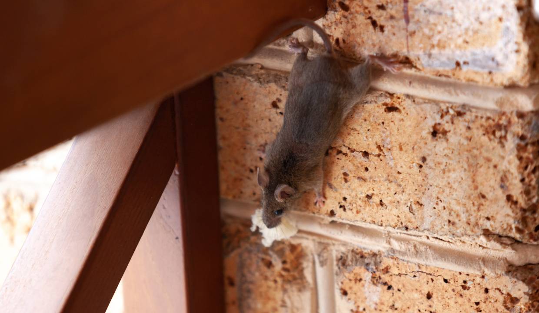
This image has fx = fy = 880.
[request] How far is the mouse at (310, 122) from the spot at pixel (535, 20) (centimeters)?
[reply] 13.1
[request] distance from camera to the mouse at (310, 122) (centimeters)?
[reply] 45.9
[request] Between the spot at pixel (433, 178) and the spot at pixel (151, 84), what's the distance (centimeters)?
[reply] 16.4
[request] The spot at pixel (151, 84) vs the spot at pixel (433, 178): is the first one nearer the camera? Return a boolean.
[reply] True
[request] what depth is the spot at pixel (417, 97) at
Answer in centimeters.
[reply] 41.3
